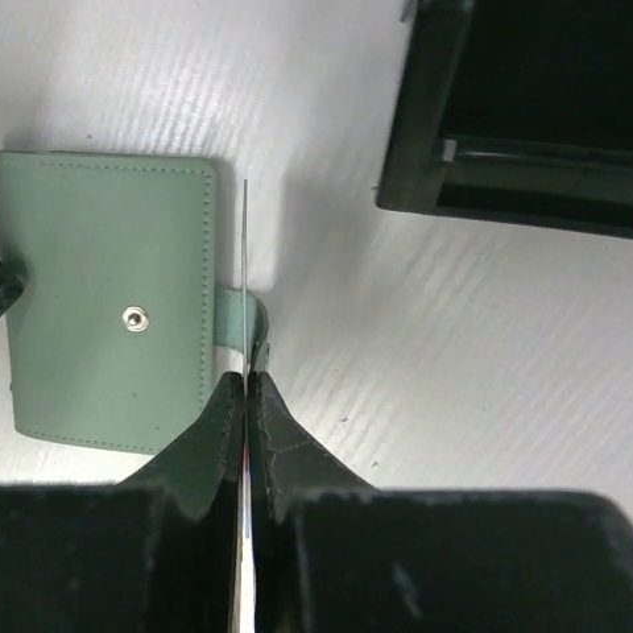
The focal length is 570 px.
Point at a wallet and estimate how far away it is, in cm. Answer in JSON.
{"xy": [103, 317], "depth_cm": 20.0}
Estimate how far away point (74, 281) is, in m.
0.198
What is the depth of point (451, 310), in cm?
18.6
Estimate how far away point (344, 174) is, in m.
0.179
